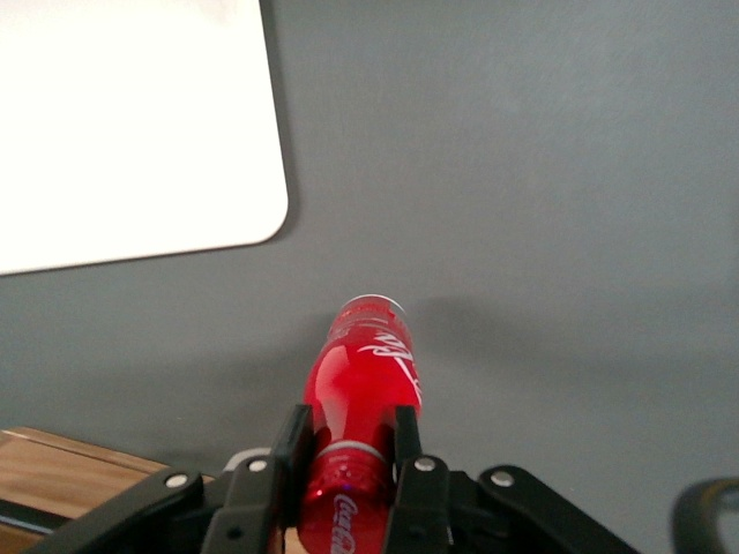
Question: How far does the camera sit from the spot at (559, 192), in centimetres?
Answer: 36.5 cm

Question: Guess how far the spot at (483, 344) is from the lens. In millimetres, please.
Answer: 386 mm

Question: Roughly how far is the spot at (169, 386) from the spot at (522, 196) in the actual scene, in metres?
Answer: 0.354 m

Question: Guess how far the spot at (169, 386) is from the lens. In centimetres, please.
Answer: 40.5 cm

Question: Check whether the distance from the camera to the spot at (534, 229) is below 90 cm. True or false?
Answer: true

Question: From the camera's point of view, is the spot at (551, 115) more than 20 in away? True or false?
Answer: false

